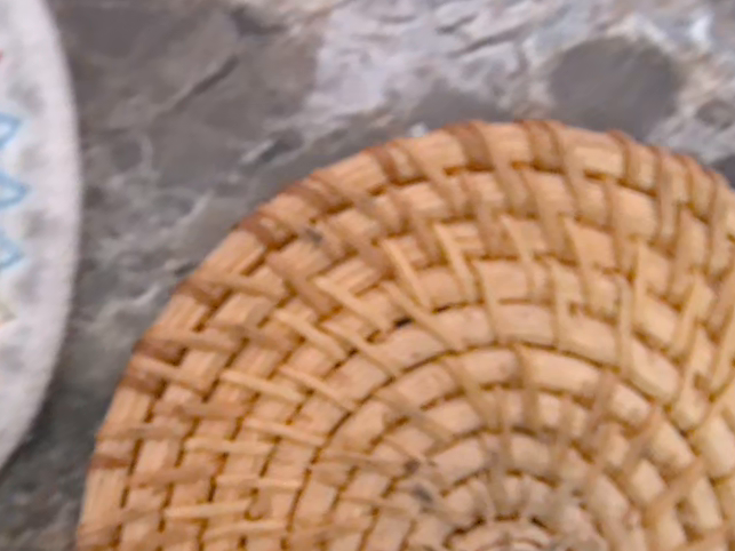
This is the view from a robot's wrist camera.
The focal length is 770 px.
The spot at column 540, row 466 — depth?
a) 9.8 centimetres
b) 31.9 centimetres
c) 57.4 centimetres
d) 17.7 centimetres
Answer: a) 9.8 centimetres
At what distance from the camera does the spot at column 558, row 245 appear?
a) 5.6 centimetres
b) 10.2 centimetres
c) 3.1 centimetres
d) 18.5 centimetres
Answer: b) 10.2 centimetres
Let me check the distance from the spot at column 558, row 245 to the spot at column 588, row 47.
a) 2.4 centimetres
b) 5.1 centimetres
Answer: a) 2.4 centimetres
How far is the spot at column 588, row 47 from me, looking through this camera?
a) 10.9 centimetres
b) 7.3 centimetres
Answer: a) 10.9 centimetres
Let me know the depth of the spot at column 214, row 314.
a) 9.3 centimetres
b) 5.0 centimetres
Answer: a) 9.3 centimetres
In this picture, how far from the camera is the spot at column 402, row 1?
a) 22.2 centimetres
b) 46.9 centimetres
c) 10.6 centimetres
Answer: c) 10.6 centimetres
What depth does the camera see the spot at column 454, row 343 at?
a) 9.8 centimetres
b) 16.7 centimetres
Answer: a) 9.8 centimetres
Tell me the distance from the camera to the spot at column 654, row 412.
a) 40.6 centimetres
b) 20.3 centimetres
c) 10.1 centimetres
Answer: c) 10.1 centimetres
